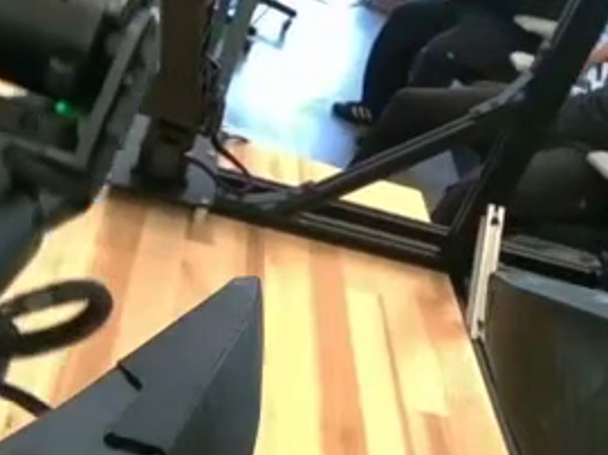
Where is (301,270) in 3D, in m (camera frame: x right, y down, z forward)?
(-0.002, 0.046, 0.799)

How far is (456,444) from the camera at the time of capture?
0.66 meters

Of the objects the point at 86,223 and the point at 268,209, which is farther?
the point at 268,209

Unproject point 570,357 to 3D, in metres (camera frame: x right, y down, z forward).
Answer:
(0.028, 0.014, 0.077)

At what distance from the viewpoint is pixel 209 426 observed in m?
0.07

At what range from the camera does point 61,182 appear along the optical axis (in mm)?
268

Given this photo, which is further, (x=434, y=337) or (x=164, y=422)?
(x=434, y=337)

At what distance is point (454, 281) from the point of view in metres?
0.89

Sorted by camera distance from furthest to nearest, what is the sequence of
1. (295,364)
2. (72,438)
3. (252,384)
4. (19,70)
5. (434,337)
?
(434,337)
(295,364)
(19,70)
(252,384)
(72,438)

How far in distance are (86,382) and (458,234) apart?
18.90 inches

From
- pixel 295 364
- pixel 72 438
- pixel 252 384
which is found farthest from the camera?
pixel 295 364

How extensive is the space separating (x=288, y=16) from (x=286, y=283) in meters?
3.27

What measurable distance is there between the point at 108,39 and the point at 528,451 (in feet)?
0.74

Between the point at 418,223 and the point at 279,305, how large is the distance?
270 millimetres

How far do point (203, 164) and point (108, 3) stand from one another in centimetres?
55.8

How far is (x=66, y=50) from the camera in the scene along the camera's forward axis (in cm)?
26.0

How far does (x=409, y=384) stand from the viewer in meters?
0.70

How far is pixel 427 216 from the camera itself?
977 mm

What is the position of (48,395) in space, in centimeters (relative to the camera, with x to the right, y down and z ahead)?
(-19.1, 12.5, 55.0)

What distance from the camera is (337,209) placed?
0.90 meters

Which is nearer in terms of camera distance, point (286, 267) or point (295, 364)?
point (295, 364)

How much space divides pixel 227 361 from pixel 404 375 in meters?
0.66

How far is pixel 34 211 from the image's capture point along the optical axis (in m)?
0.26
